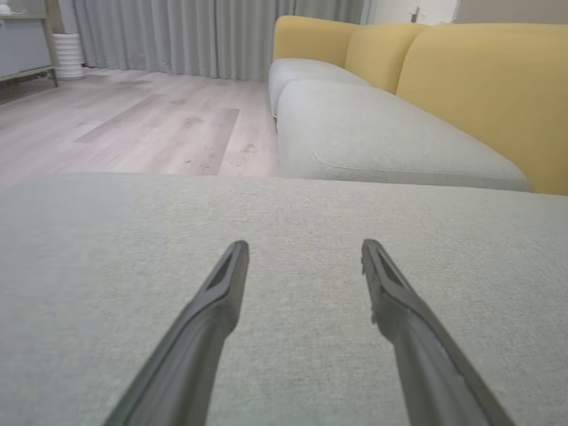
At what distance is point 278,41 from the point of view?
8.371 feet

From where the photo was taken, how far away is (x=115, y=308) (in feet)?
0.674

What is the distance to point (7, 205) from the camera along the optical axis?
32.3 cm

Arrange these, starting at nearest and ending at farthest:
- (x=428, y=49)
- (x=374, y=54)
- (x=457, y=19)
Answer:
1. (x=428, y=49)
2. (x=457, y=19)
3. (x=374, y=54)

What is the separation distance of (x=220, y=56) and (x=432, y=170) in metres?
3.377

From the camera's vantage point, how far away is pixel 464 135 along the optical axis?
808 millimetres

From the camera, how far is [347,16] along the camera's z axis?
10.440 ft

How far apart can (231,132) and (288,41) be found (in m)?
1.307

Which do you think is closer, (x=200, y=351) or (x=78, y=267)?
(x=200, y=351)

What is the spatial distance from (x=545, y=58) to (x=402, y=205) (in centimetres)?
70.2

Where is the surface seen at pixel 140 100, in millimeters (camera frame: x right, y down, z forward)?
(-1066, -840, 2236)

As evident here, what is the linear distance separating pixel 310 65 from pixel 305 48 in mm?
645

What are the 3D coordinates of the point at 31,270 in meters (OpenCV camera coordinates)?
(-0.203, 0.046, 0.236)

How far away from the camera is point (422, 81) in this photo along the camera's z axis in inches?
49.86

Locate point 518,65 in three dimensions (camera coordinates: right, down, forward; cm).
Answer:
(64.4, -40.7, 74.5)

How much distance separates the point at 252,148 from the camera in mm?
1560

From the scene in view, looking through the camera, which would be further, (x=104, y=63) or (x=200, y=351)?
(x=104, y=63)

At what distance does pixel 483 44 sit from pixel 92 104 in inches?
89.50

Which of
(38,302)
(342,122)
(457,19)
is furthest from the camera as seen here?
(457,19)

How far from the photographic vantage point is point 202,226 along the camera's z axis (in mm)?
291

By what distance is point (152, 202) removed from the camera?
0.332 m

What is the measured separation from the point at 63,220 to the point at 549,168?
36.40 inches
